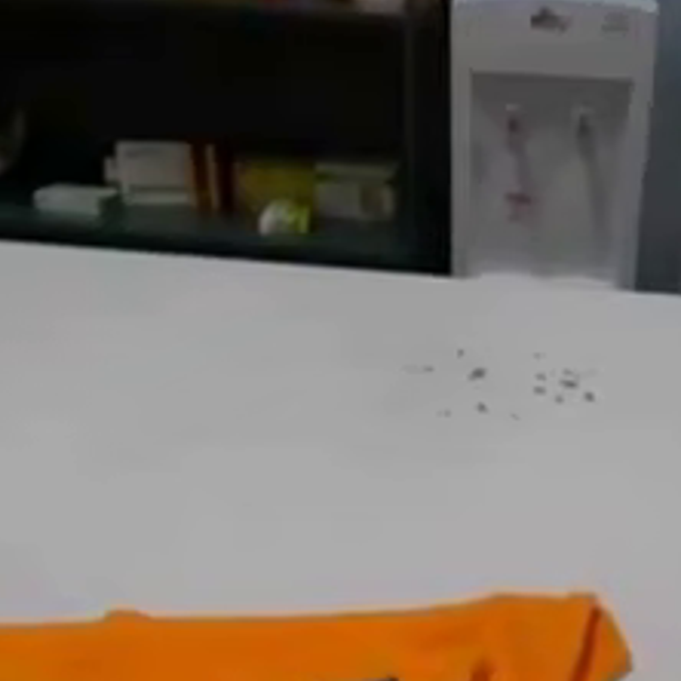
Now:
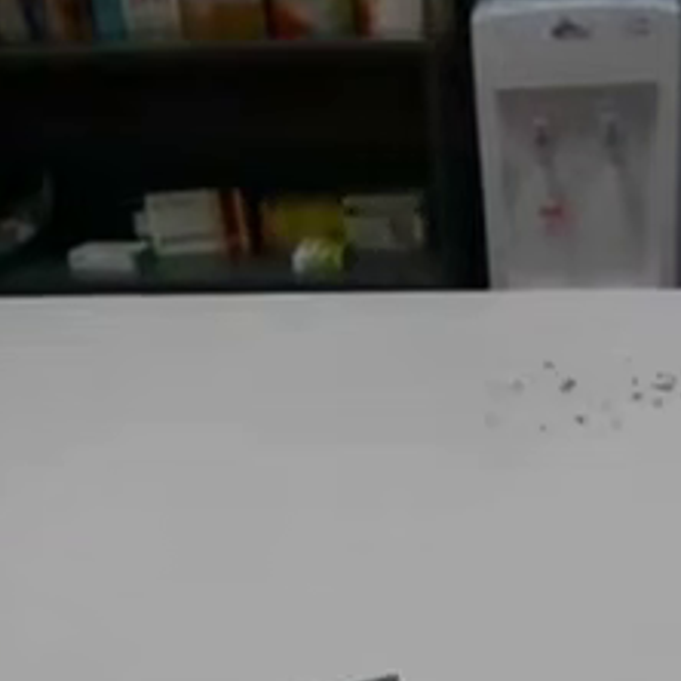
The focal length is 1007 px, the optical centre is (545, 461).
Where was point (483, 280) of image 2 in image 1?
[444, 262]
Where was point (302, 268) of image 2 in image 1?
[267, 230]
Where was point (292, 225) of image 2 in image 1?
[262, 186]
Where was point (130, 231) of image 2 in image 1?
[99, 177]
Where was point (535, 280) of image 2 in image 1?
[495, 267]
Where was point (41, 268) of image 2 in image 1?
[5, 206]
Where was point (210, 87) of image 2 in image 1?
[190, 40]
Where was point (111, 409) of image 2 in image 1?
[31, 359]
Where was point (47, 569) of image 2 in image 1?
out of view
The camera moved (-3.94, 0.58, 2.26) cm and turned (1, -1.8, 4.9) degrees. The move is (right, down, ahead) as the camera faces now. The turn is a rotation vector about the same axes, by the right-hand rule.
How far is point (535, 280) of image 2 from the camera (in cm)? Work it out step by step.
Match in image 1: (495, 267)
Lens distortion: small
Corrected for the turn = (495, 267) rotated by (-1, 1.8, -4.9) degrees = (511, 289)
Parallax in x = 511 - 535 = -24 px
Pixels from centre = 511 - 545 = -34 px
Depth = (focal length * move right - pixels from centre * move ahead) / parallax = (1007 * (-3.94) - (-34) * 2.26) / (-24) = (-3967.58 - (-76.84)) / (-24) = -3890.74 / (-24) = 162.1 cm
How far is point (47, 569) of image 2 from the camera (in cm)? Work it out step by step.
Match in image 1: out of view, so can't triangulate
Depth by eye: about 45.1 cm
